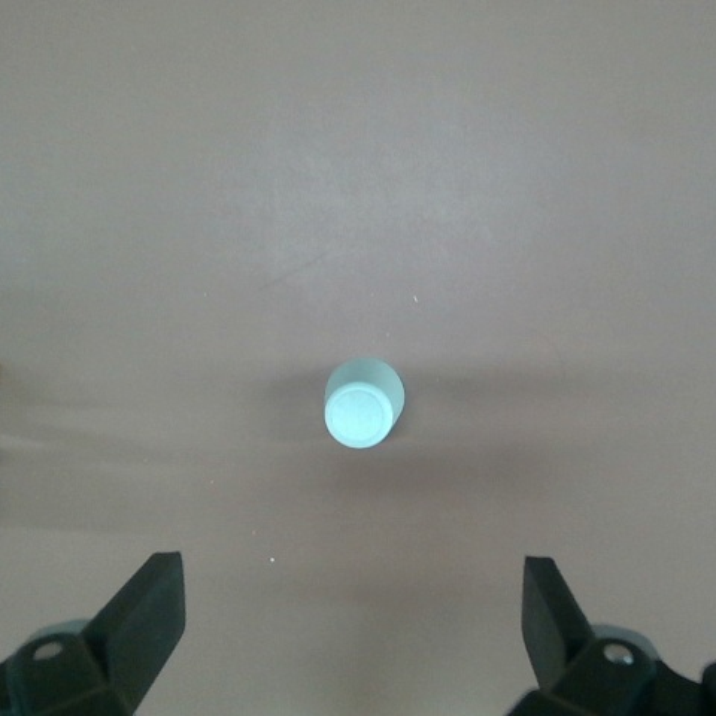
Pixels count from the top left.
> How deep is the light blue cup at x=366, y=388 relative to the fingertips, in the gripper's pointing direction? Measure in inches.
12.3
